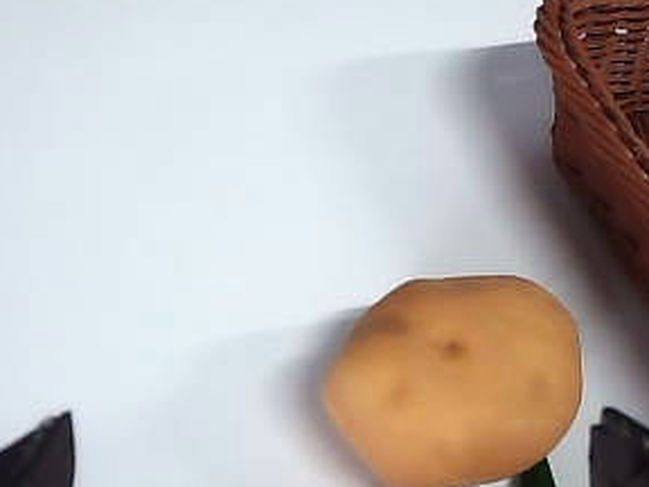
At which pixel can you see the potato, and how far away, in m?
[454, 382], 0.292 m

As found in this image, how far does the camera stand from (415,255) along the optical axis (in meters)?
0.393

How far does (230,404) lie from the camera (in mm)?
334

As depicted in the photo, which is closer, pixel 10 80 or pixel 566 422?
pixel 566 422

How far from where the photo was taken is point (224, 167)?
0.388 metres

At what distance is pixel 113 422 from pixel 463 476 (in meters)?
0.108

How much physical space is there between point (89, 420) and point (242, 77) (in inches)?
6.44

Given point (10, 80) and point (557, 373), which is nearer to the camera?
point (557, 373)

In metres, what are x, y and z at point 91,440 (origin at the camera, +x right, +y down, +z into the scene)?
(-0.071, 0.060, 0.313)

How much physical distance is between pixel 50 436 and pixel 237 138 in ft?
0.932

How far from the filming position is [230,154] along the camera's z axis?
1.290 feet

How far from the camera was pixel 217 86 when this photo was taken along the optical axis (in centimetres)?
41.0

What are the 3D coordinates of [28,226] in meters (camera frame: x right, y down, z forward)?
(-0.100, -0.006, 0.347)

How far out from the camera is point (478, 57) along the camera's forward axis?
0.472 metres

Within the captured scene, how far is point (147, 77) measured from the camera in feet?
1.317

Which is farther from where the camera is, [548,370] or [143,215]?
[143,215]

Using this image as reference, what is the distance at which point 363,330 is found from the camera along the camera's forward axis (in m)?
0.308

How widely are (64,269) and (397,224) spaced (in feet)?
0.425
